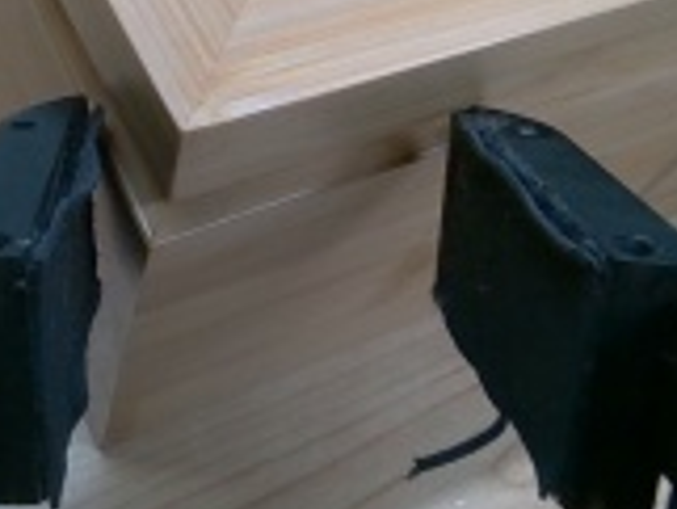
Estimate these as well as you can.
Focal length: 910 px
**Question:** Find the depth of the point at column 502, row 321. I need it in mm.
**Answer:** Roughly 87 millimetres.

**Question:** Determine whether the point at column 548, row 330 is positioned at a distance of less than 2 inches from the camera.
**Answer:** no

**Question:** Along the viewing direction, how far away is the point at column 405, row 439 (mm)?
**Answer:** The depth is 174 millimetres.

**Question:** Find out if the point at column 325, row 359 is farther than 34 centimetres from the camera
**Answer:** no

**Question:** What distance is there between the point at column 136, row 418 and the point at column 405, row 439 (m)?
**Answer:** Somewhere around 0.052 metres.

